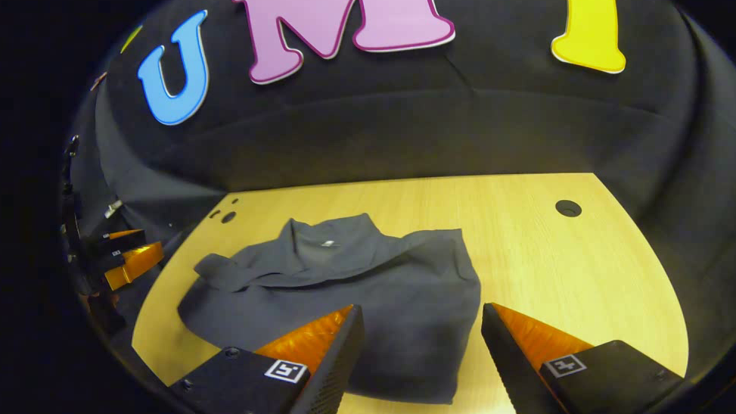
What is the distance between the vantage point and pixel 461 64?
0.316m

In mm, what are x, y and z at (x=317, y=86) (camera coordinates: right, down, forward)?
(-104, -250, 395)

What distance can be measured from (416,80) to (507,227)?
334 mm

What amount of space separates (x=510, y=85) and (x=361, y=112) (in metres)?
0.282

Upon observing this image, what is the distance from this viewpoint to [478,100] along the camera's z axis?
0.369 metres

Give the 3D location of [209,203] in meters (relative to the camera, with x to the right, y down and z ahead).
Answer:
(-0.601, -0.012, 0.773)

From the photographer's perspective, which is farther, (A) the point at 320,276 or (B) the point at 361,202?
(B) the point at 361,202

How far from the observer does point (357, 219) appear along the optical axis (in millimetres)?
484

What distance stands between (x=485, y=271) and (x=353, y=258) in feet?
0.732

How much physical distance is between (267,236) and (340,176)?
24.6 centimetres

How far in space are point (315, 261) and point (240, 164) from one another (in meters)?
0.407

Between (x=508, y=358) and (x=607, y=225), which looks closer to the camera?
(x=508, y=358)

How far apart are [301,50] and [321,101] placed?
4.93 inches

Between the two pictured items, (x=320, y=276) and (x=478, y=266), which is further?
(x=320, y=276)

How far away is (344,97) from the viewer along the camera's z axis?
1.349 ft

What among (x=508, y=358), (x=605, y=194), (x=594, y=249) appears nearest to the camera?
(x=508, y=358)

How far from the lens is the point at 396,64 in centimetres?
33.9

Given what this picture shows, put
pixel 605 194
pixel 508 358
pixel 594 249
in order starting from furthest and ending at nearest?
pixel 605 194 > pixel 594 249 > pixel 508 358

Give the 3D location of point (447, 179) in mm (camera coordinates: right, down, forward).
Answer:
(184, -73, 539)

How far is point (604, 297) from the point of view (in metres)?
0.192

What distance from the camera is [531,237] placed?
33.4 cm

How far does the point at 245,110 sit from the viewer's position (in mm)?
455

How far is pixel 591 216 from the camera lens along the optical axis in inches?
12.35
